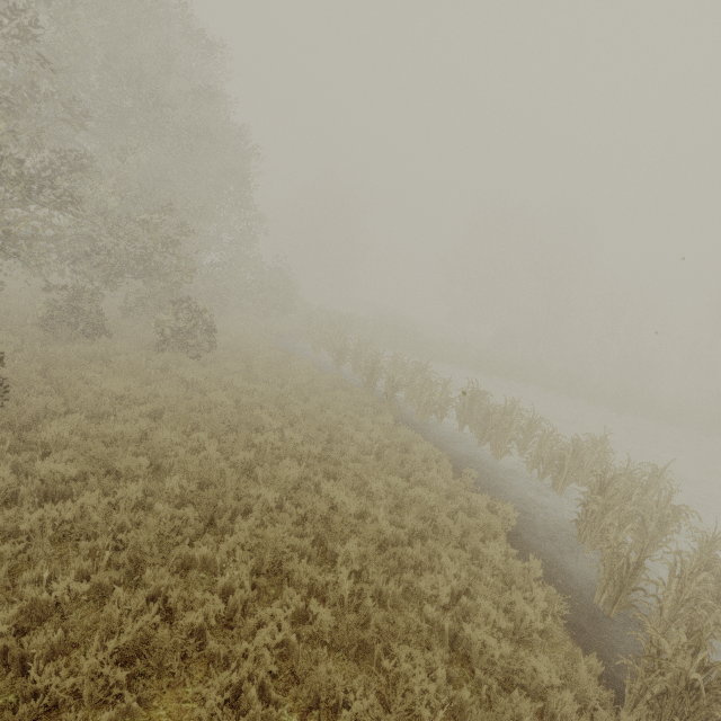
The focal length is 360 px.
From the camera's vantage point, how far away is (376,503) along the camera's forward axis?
7715mm

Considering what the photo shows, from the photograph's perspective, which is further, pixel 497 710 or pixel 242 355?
pixel 242 355

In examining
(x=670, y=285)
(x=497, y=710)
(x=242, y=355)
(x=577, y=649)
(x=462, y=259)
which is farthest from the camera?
(x=670, y=285)

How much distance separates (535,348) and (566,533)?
84.2 feet

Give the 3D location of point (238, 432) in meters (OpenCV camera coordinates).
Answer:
(-3.19, 1.87, 9.40)

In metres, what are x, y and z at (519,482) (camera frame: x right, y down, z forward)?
(4.86, 3.73, 10.99)

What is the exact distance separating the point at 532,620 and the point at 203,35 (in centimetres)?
2114

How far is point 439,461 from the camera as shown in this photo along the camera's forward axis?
424 inches

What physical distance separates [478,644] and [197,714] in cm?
341

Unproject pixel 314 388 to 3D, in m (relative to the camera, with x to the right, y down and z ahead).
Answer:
(-1.67, 1.01, 13.22)

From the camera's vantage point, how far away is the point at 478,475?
993 cm

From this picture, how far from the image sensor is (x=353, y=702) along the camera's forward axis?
3873 mm

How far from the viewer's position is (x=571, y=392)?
25.5 metres

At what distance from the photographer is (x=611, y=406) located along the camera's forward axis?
79.3 feet

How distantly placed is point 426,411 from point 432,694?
10.2m

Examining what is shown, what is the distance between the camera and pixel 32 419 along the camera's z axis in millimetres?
7609

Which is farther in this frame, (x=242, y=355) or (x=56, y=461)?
(x=242, y=355)

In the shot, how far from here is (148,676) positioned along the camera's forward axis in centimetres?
402

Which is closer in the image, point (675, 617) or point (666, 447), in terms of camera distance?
point (675, 617)

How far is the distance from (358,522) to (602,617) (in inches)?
184

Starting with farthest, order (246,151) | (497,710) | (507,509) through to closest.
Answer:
(246,151) > (507,509) > (497,710)
